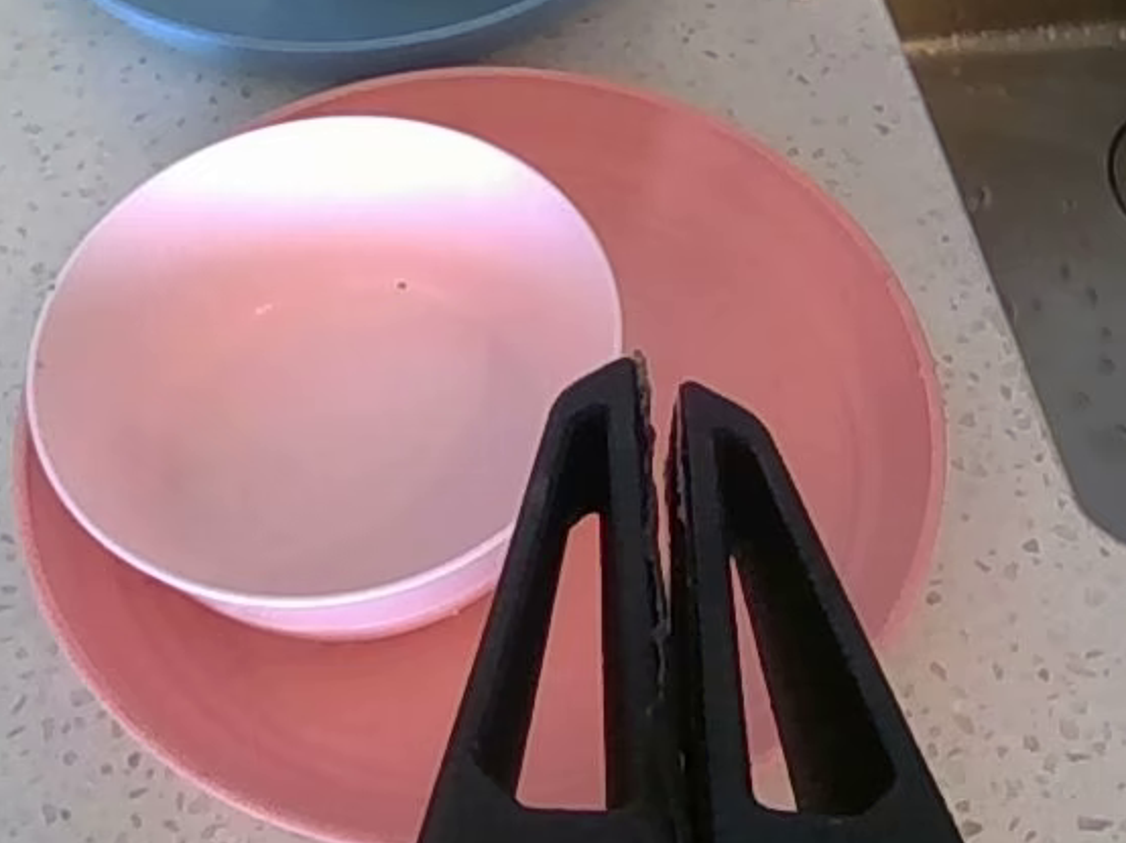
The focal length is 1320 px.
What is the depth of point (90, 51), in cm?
39.5
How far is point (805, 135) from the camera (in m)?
0.378
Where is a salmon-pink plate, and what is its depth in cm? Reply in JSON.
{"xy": [297, 724], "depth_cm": 28.2}
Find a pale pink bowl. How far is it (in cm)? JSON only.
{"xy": [334, 301], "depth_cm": 32.7}
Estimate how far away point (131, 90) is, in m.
0.387
